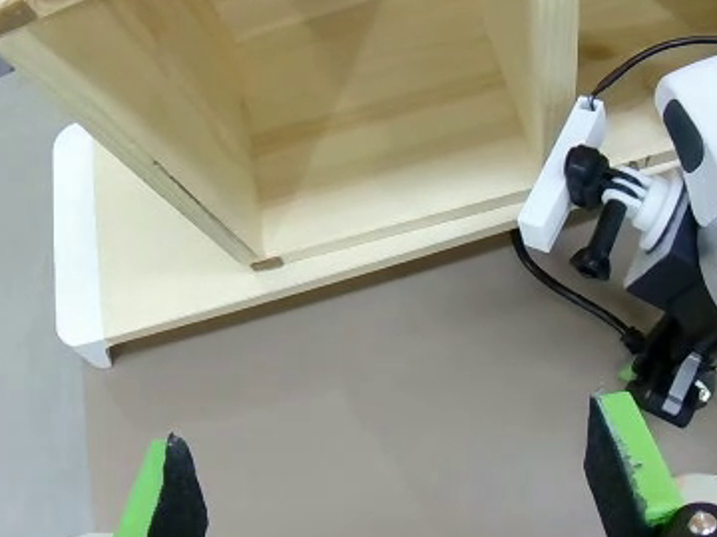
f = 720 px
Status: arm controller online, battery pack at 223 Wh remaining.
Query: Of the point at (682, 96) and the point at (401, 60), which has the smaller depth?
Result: the point at (682, 96)
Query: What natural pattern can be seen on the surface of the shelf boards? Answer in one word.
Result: Woodgrain
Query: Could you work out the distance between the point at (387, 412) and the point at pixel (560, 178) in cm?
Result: around 21.8 cm
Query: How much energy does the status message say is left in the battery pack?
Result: The battery pack has 223 Wh remaining.
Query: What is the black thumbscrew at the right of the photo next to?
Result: It is next to a white bar-shaped piece in front of the wooden shelf.
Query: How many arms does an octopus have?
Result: An octopus has eight arms.
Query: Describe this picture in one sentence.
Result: A gripper with green and black fingertips is above a grey-brown surface, facing a pale wooden shelf unit with a white and black device on a mount at the right.
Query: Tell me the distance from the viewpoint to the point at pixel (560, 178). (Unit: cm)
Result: around 32.3 cm
